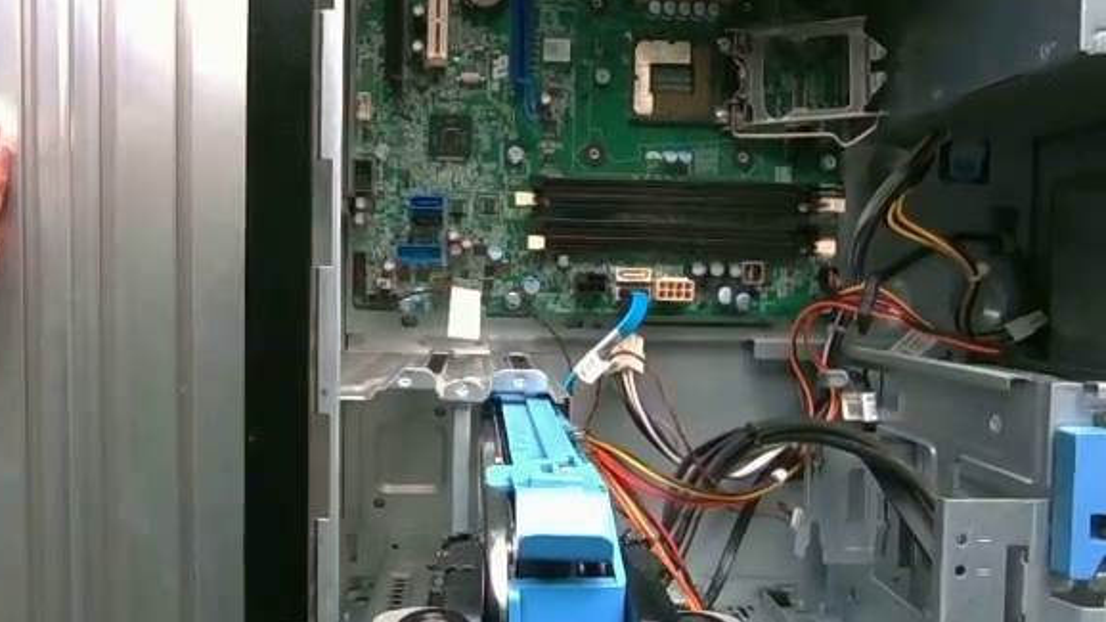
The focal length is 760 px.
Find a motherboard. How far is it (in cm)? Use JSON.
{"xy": [611, 88], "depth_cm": 37.6}
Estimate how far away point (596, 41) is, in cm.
37.5
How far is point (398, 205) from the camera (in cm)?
37.5
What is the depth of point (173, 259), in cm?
39.2
